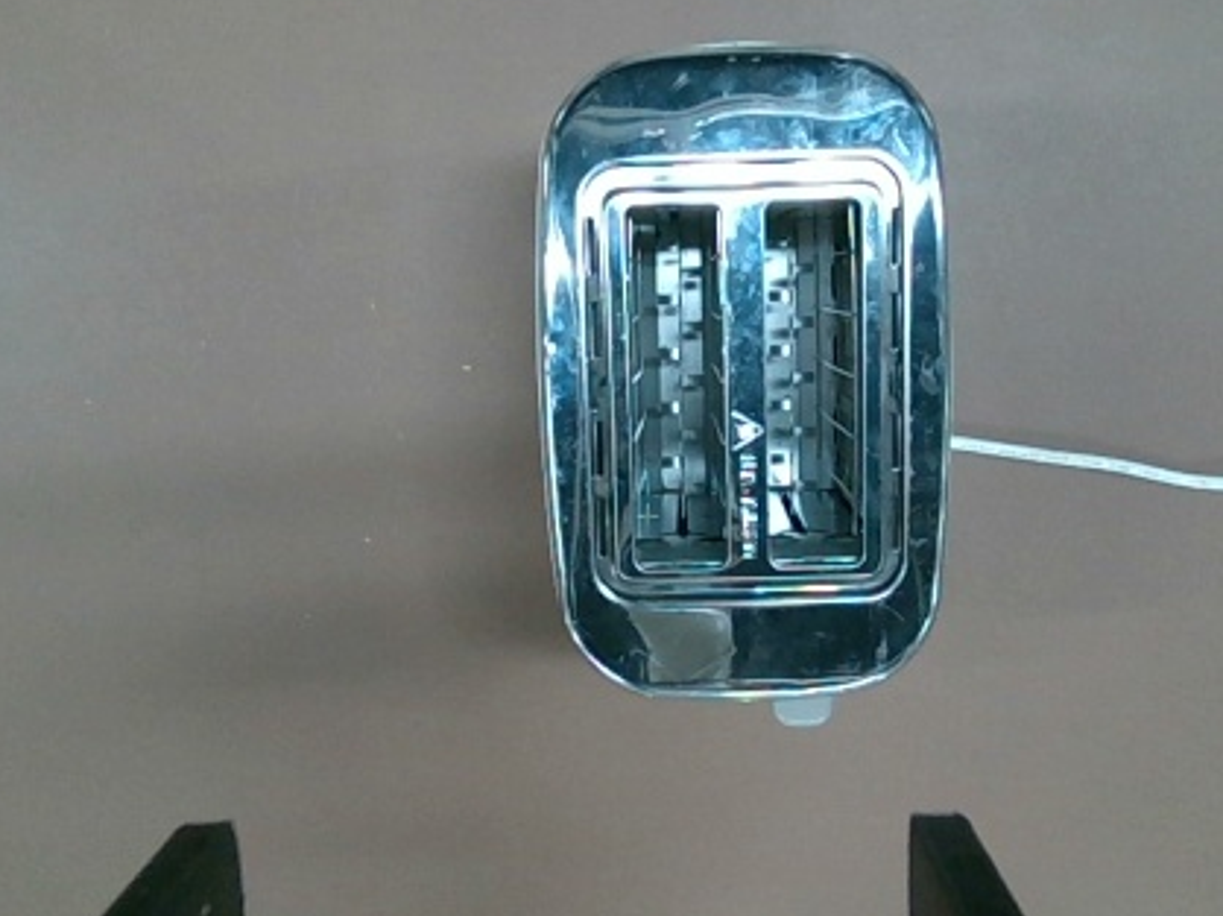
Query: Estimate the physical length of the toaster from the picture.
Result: I make the toaster about 0.246 m.
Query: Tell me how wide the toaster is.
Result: Best guess: 0.154 m.
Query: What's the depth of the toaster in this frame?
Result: Somewhere near 0.431 m.
